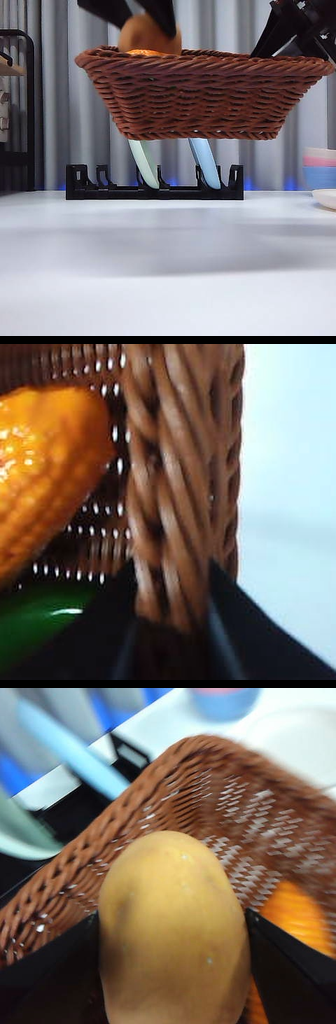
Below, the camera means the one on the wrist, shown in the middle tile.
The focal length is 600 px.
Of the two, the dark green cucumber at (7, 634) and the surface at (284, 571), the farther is the surface at (284, 571).
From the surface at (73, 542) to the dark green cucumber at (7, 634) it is 3.7 centimetres.
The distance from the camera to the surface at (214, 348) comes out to 10.9 centimetres.
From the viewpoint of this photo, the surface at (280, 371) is 36.5 centimetres away.
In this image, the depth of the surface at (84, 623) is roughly 9.9 centimetres.
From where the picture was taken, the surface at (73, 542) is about 19.0 centimetres away.
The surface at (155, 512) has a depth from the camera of 10.7 centimetres.
